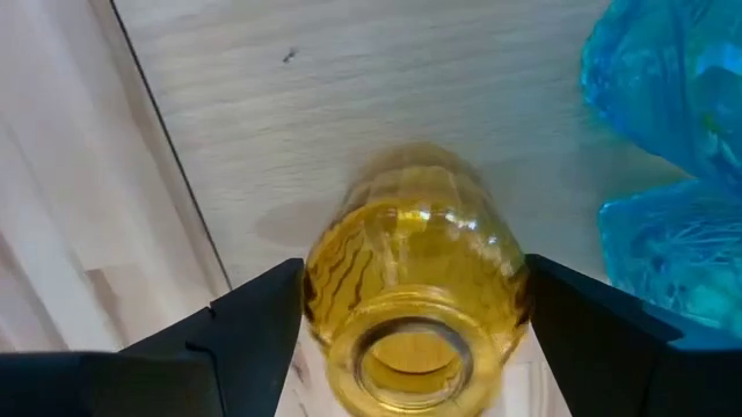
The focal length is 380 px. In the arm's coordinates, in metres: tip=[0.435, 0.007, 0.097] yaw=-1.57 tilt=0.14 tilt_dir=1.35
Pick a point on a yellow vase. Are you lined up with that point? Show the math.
Yellow vase: at (415, 297)
Going straight down, the gripper lands at: (415, 272)
Gap right in the picture ≈ 0.001 m
Gap up in the picture ≈ 0.010 m, after correcting for the viewing angle (in raw pixels, the point is below the landing spot)
Picture right, in the arm's axes = (cos(yaw), sin(yaw)) = (cos(-1.57), sin(-1.57)) = (0.001, -1.000)
Picture up, in the arm's axes = (-sin(yaw), cos(yaw)) = (1.000, 0.001)
Move = gap right × picture right + gap up × picture up = 0.001 × (0.001, -1.000) + 0.010 × (1.000, 0.001) = (0.010, -0.001) m
Goal = tip + move = (0.435, 0.007) + (0.010, -0.001) = (0.445, 0.006) m
Length of the move = √(0.010² + (-0.001)²) = 0.010 m
Lined up (within 0.02 m)? 0.010 < 0.02, so yes
